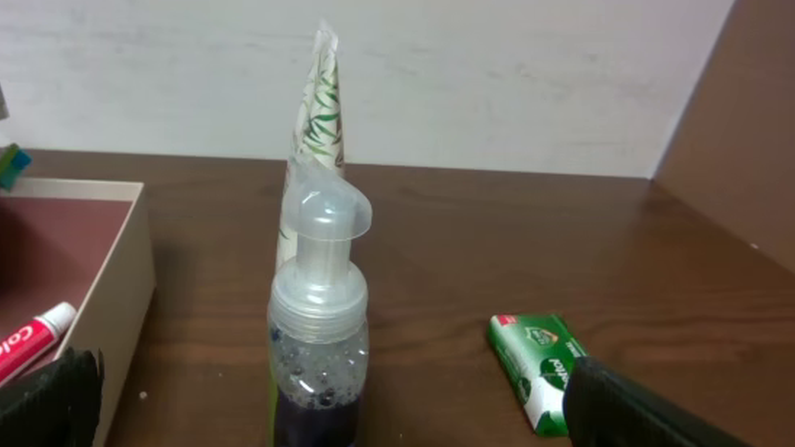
**A point further along the ray from the bottle @ (316, 308) past the green packet @ (536, 347) lies on which side of the green packet @ (536, 347), left or right?**
right

**A box must be placed so both the green packet @ (536, 347) and the bottle @ (316, 308) are to its left in the image. Which one should it sit just beside, the bottle @ (316, 308) or the green packet @ (536, 347)?**
the green packet

